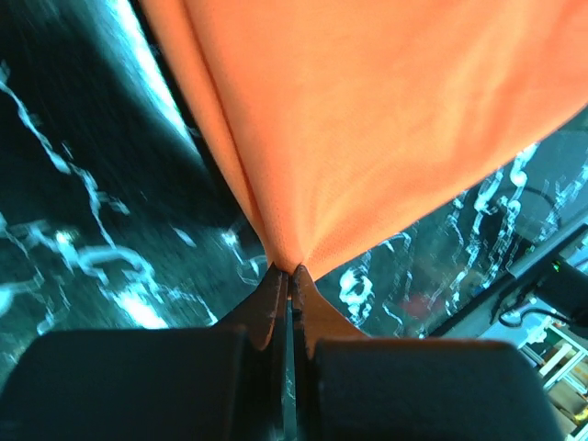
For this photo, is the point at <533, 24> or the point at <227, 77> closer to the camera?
the point at <227, 77>
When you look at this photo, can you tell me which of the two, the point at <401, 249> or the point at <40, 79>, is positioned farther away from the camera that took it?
the point at <401, 249>
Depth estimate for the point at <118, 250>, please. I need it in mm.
124 millimetres
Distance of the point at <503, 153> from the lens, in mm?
203 millimetres
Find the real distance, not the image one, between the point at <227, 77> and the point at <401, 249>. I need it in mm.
175 millimetres
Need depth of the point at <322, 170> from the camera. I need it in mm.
143 millimetres
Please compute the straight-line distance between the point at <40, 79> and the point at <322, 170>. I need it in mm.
93 millimetres
